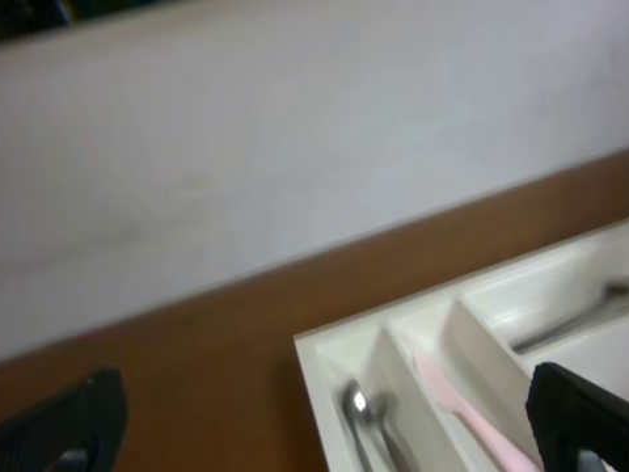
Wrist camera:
Report the depth value at the spot at pixel (313, 306).
approximately 0.568 metres
Report the depth value at the spot at pixel (599, 308).
approximately 0.430 metres
Report the depth value at the spot at pixel (343, 148).
approximately 0.632 metres
Report the depth value at the spot at pixel (418, 307).
approximately 0.438 metres
Report the depth value at the spot at pixel (419, 46).
approximately 0.598 metres
